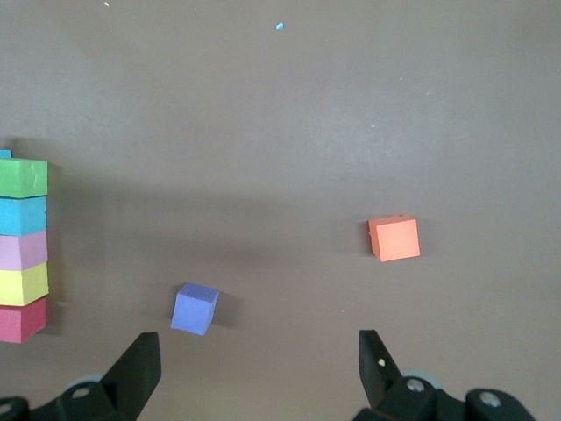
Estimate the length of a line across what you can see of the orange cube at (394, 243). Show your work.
True span ≈ 6.9 cm
Edge pixels: (391, 216), (397, 259)
Apparent span = sqrt((397 - 391)^2 + (259 - 216)^2) = 43 px
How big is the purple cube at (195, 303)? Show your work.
True span ≈ 8.0 cm
Edge pixels: (188, 331), (200, 285)
Apparent span = sqrt((200 - 188)^2 + (331 - 285)^2) = 48 px
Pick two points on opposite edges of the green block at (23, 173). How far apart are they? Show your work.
True span ≈ 6.2 cm
Edge pixels: (23, 160), (23, 197)
Apparent span = 197 - 160 = 37 px
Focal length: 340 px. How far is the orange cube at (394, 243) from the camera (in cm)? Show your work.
Distance from the camera = focal length * true span / apparent span = 340 * 6.9 / 43 = 54.6 cm
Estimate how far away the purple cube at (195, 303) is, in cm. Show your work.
Distance from the camera = focal length * true span / apparent span = 340 * 8.0 / 48 = 56.7 cm
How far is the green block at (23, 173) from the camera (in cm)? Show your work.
Distance from the camera = focal length * true span / apparent span = 340 * 6.2 / 37 = 57.0 cm
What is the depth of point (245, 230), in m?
0.598
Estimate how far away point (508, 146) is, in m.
0.554
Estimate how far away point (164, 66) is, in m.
0.565
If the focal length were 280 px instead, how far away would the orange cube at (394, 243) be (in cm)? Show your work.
Distance from the camera = focal length * true span / apparent span = 280 * 6.9 / 43 = 44.9 cm
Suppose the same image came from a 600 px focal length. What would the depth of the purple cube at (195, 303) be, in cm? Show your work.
Distance from the camera = focal length * true span / apparent span = 600 * 8.0 / 48 = 100.0 cm
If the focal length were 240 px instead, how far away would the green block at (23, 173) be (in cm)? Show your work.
Distance from the camera = focal length * true span / apparent span = 240 * 6.2 / 37 = 40.2 cm
